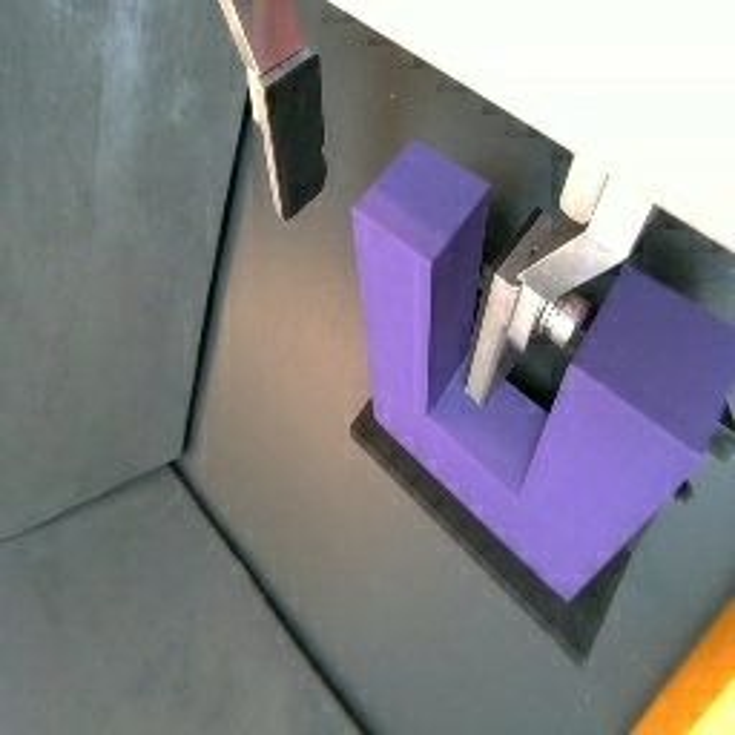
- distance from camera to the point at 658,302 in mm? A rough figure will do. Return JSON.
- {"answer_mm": 109}
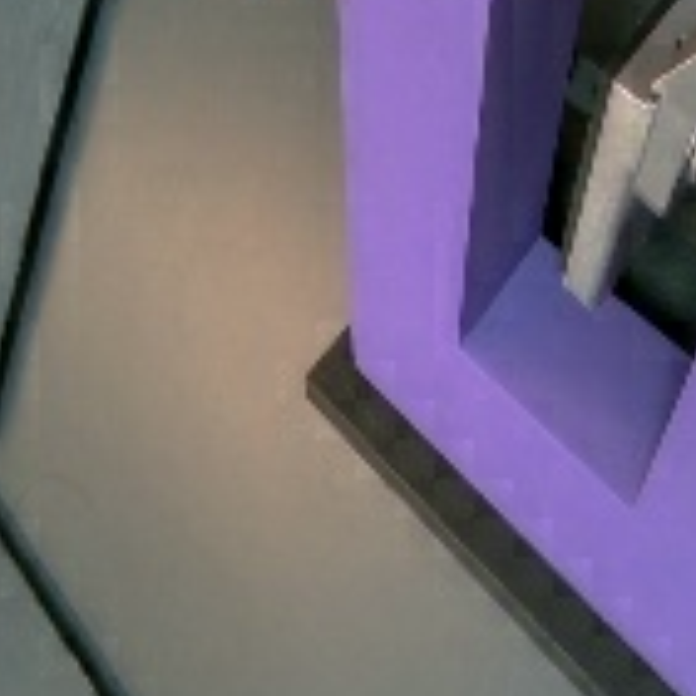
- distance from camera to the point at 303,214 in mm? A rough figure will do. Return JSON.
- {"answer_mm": 237}
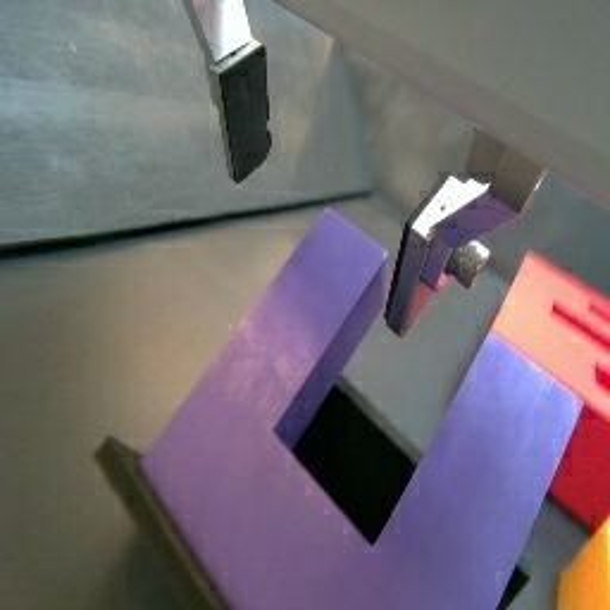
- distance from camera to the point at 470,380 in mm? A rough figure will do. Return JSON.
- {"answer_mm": 116}
